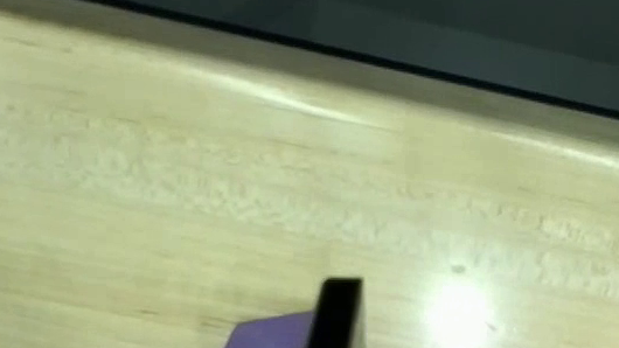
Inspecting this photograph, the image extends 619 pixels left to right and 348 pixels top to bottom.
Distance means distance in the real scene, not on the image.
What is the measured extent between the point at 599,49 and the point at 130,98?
1.10m

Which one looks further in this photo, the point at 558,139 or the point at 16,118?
the point at 16,118

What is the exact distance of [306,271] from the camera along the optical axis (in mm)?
308

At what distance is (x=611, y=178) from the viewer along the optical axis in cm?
27.5

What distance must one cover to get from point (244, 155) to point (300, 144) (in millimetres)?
20

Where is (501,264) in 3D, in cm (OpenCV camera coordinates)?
(6.7, 3.2, 29.4)

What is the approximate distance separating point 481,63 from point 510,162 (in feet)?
3.48

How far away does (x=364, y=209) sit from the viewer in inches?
11.60

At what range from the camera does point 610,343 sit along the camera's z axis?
0.30 metres

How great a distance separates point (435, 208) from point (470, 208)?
0.01 meters

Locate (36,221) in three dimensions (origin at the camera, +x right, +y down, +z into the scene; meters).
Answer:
(-0.094, 0.017, 0.319)

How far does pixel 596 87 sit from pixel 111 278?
1.10 meters

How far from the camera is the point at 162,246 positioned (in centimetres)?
31.4

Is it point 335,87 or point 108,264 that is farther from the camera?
point 108,264

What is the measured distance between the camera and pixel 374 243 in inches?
11.78

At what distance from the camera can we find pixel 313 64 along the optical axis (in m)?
0.30

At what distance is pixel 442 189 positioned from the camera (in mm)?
287

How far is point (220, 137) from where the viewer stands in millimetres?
294

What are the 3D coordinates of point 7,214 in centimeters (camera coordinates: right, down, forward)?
(-10.4, 1.5, 32.0)

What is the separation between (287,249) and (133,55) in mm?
82

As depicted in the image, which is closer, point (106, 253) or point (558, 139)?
point (558, 139)
